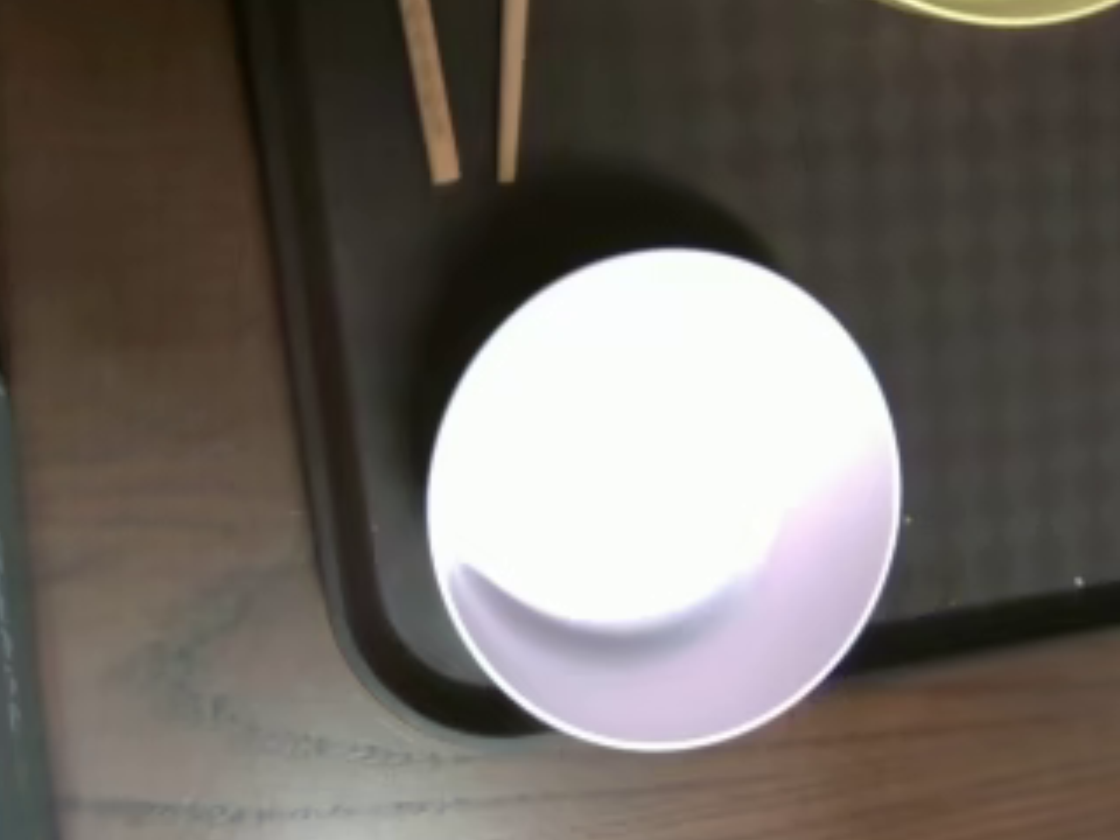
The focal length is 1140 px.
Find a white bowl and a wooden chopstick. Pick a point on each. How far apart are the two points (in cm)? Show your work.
White bowl: at (663, 477), depth ≈ 31.3 cm
Wooden chopstick: at (414, 5), depth ≈ 28.7 cm
Offset across the image ≈ 13.5 cm
Depth offset = 31.3 − 28.7 = 2.6 cm
Distance = √(offset across the image² + depth offset²) = √(13.5² + 2.6²) = 13.7 cm
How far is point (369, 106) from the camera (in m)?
0.290
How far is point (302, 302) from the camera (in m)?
0.293
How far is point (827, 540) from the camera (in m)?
0.293
